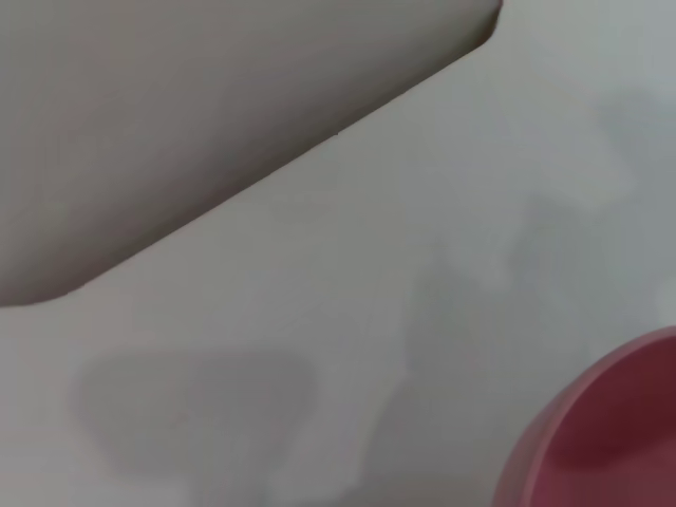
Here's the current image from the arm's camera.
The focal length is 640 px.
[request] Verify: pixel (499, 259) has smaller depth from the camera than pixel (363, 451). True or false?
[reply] false
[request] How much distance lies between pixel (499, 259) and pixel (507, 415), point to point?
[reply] Somewhere around 82 mm.
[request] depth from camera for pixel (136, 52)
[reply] 269 mm.
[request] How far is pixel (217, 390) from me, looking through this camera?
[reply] I'd say 285 mm.
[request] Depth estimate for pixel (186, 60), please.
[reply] The depth is 291 mm.
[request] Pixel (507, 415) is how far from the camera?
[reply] Estimated at 286 mm.
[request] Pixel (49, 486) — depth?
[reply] The camera is 260 mm from pixel (49, 486).
